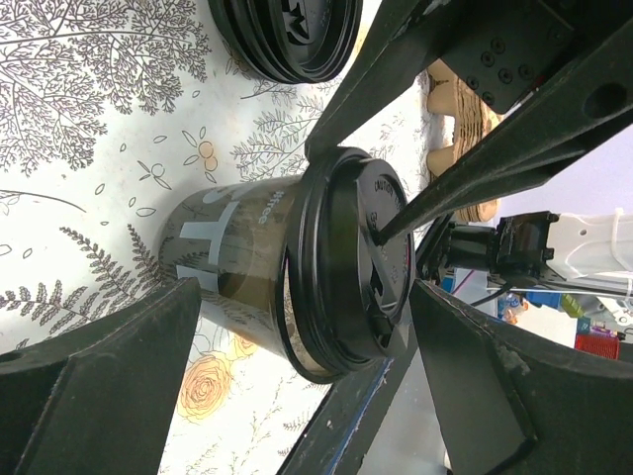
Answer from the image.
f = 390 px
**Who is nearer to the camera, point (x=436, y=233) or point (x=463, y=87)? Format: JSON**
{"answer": "point (x=463, y=87)"}

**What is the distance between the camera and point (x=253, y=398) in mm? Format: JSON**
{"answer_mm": 259}

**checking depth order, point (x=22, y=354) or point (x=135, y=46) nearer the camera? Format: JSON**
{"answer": "point (x=22, y=354)"}

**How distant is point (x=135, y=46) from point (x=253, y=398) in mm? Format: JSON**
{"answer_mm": 215}

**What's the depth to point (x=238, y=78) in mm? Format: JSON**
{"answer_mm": 222}

